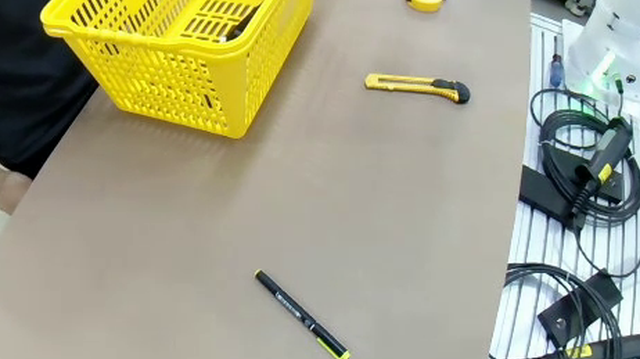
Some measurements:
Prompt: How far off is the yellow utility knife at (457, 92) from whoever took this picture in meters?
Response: 0.619 metres

